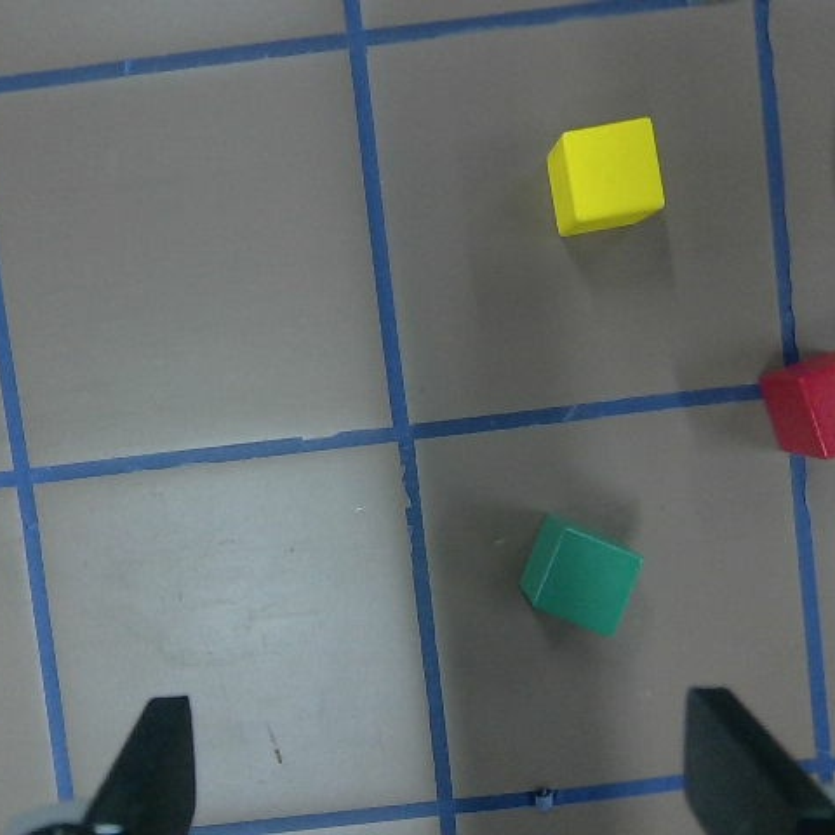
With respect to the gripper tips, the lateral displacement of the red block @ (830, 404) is 0.241 meters to the right.
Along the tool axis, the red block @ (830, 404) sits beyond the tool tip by 0.294 meters.
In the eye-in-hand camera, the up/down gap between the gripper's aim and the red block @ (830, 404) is 0.034 meters up.
